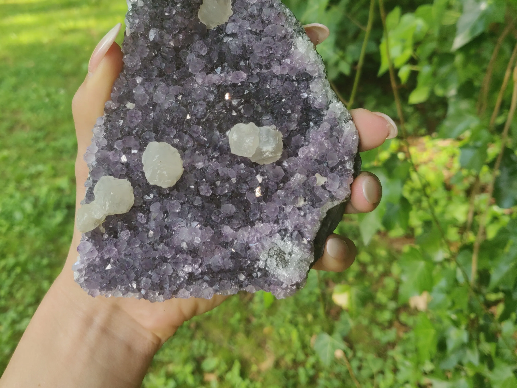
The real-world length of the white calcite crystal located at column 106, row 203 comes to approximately 3 cm.
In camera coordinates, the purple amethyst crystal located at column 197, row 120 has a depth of 25 cm.
